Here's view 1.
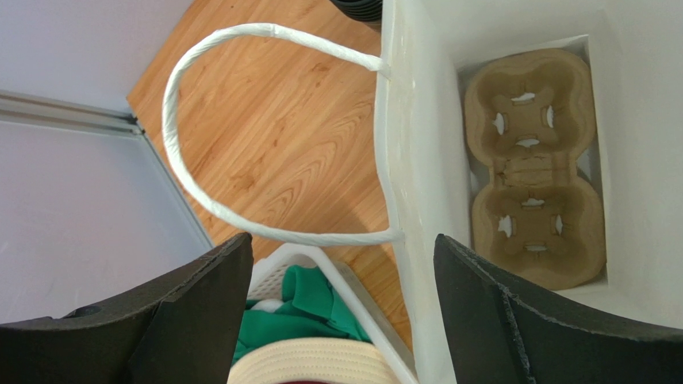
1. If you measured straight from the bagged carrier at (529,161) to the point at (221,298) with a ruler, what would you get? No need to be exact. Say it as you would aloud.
Thirty-one centimetres.
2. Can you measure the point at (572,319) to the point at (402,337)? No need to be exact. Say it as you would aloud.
Forty centimetres.
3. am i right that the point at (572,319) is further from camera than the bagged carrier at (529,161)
Nope.
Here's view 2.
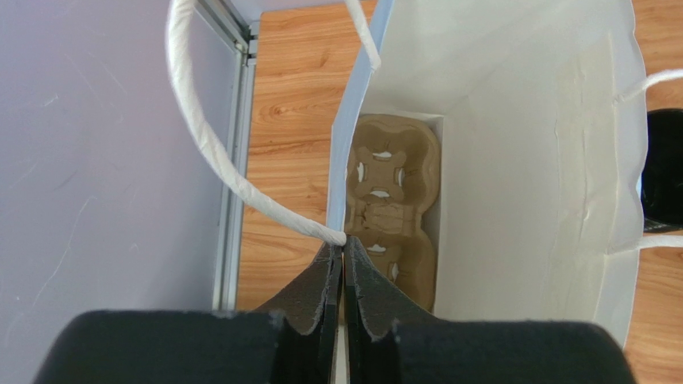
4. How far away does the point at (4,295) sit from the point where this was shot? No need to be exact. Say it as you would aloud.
Twenty-six centimetres.
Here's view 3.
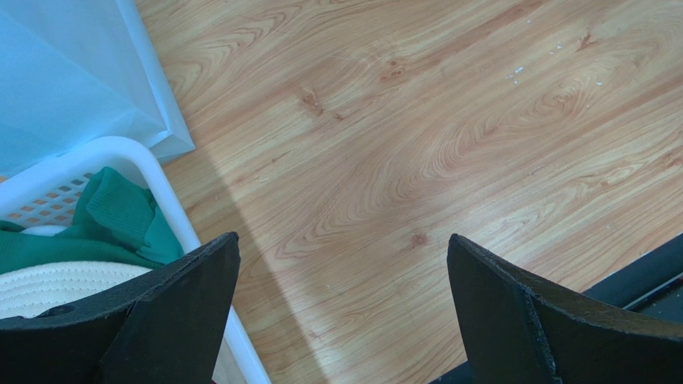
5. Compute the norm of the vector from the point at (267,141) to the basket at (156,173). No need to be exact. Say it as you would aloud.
Thirteen centimetres.
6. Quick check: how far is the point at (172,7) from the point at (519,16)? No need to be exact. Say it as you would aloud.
Thirty-six centimetres.
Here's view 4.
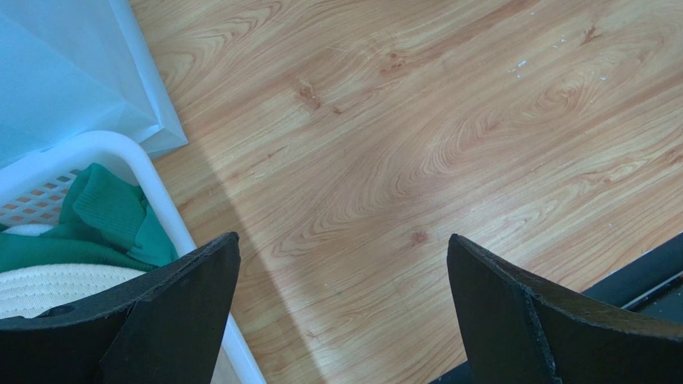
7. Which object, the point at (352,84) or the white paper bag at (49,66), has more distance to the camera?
The point at (352,84).
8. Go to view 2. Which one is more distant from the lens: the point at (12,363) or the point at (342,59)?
The point at (342,59).
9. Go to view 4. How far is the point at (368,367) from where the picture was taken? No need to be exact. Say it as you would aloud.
Thirty-three centimetres.
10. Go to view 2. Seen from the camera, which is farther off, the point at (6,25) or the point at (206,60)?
The point at (206,60).
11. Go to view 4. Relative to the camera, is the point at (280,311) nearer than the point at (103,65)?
Nope.
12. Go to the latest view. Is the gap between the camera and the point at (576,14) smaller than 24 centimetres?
Nope.
